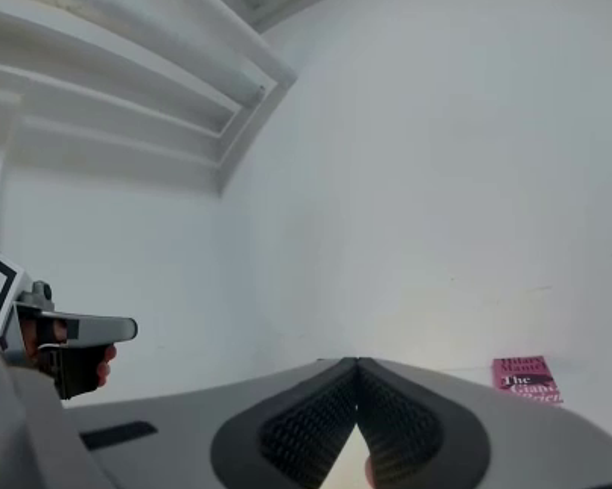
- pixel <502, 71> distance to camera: 48.3 centimeters
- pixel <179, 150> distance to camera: 103.2 centimeters
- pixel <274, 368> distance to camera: 101.6 centimeters
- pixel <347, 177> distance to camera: 80.7 centimeters
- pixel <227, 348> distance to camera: 109.2 centimeters
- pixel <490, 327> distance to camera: 54.6 centimeters
